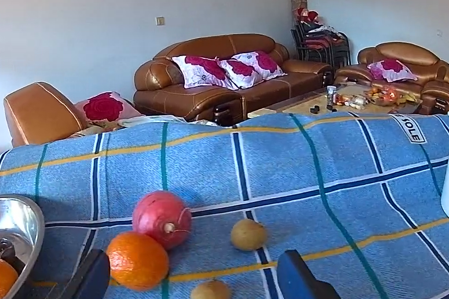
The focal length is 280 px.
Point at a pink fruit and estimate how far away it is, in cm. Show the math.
Location: (161, 216)
Endpoints: (137, 203), (189, 233)
Size in pixels = sqrt((189 - 137)^2 + (233 - 203)^2) = 60 px
Real size: about 4.8 cm
Depth = focal length * real size / size in pixels = 280 * 4.8 / 60 = 22.4 cm
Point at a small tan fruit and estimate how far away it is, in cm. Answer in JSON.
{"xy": [210, 297], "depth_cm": 16.8}
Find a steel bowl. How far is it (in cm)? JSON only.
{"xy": [14, 218], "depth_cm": 27.5}
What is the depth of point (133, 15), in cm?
229.5
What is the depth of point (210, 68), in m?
2.26
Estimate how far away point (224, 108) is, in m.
2.05
